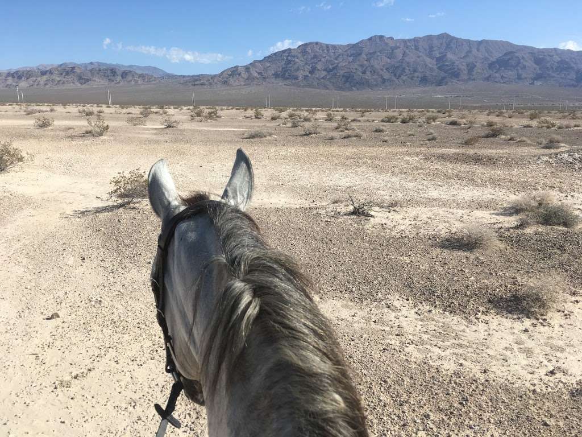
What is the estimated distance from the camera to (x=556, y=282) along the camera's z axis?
219 inches

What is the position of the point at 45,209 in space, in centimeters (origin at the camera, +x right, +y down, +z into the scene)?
(-525, -20, 880)

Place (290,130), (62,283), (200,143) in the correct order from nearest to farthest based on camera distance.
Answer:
(62,283) < (200,143) < (290,130)

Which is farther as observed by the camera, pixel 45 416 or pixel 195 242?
pixel 45 416

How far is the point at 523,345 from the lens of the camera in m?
4.37

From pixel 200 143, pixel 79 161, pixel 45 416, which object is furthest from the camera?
pixel 200 143

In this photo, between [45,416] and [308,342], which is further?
[45,416]

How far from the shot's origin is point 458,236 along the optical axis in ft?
24.6

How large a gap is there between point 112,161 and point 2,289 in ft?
30.0

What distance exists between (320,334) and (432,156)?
51.8 feet

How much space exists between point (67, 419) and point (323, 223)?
18.6ft

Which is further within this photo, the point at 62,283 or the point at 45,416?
the point at 62,283

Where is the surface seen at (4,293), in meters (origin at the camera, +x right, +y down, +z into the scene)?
(-3.73, 0.97, 5.36)

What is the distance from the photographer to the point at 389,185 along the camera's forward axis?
11461mm

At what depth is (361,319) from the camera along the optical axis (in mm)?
4910

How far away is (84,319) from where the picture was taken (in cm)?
479

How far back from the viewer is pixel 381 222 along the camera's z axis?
8.34 metres

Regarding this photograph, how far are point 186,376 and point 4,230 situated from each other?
7.41 meters

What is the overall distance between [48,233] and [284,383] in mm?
7800

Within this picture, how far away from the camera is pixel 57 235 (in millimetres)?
7371

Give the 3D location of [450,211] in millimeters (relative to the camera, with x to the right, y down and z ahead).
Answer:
(3562, -158, 9156)

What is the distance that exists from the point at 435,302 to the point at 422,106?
7126 cm

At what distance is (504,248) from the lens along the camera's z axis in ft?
22.6
